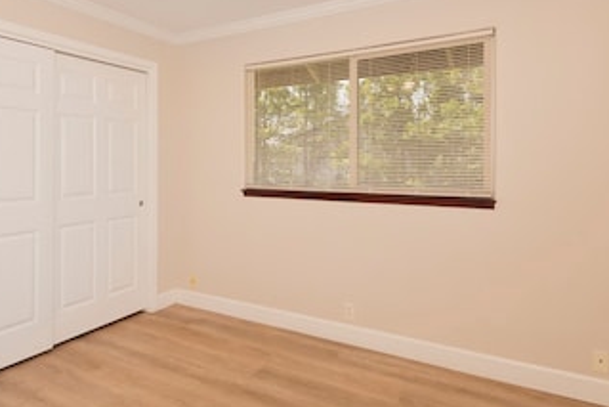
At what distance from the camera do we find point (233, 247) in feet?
11.8

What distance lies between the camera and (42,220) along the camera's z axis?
8.67ft

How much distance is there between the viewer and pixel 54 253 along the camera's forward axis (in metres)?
2.76

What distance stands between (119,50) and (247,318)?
2.41m

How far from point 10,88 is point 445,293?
304 centimetres

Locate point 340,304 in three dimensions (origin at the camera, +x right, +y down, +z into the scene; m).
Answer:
(0.21, 0.72, 3.20)

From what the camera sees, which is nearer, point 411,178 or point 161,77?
point 411,178

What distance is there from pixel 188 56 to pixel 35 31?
1417 millimetres

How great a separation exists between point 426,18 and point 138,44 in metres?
2.22

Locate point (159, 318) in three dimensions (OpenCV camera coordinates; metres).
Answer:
(-1.26, 0.95, 3.46)

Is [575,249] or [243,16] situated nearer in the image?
[575,249]

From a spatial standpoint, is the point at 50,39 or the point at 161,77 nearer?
the point at 50,39

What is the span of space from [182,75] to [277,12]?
3.61ft

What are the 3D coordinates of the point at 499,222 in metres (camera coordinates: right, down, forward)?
(1.11, 0.10, 2.73)

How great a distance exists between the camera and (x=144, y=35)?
333 cm

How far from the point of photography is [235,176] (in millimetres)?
3546

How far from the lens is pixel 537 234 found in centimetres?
266

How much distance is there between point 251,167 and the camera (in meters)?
3.51

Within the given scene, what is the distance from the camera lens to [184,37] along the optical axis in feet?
11.9

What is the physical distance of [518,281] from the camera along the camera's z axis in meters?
2.72

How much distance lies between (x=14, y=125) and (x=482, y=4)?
3.00m
